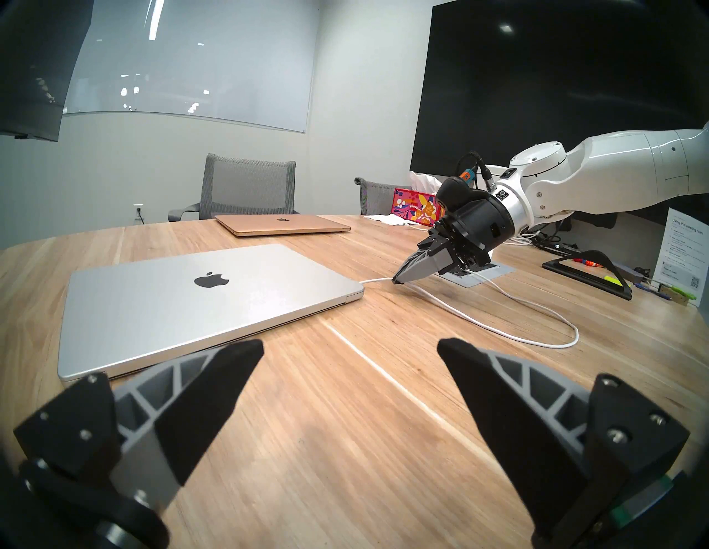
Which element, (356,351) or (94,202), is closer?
(356,351)

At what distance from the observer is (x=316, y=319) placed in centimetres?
29.4

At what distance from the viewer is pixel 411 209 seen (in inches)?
41.51

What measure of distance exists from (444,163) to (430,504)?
53.72 inches

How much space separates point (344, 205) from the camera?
86.52 inches

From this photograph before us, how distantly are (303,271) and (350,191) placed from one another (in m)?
1.857

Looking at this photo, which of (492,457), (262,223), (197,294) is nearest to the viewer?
(492,457)

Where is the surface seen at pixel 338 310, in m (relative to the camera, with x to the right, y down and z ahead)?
(-0.016, 0.045, 0.320)

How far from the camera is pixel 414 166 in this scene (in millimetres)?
1402

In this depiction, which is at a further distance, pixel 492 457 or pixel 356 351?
pixel 356 351

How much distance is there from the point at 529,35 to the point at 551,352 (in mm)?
1242

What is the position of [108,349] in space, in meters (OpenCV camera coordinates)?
(-0.188, 0.059, 0.176)

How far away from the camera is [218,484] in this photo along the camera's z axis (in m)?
0.123

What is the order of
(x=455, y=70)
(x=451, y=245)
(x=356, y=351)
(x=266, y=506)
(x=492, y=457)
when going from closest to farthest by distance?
(x=266, y=506) → (x=492, y=457) → (x=356, y=351) → (x=451, y=245) → (x=455, y=70)

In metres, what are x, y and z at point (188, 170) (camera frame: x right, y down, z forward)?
(-1.310, -0.821, 2.005)

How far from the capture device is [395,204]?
111.3 cm

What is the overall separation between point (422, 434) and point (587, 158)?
347 mm

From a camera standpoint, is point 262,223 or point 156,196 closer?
point 262,223

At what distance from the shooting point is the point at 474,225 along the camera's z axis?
0.334m

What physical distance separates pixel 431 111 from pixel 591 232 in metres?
0.900

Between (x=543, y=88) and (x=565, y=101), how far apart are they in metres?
0.100

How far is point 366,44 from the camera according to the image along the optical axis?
175.2 cm

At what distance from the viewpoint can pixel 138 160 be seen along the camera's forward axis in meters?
1.758
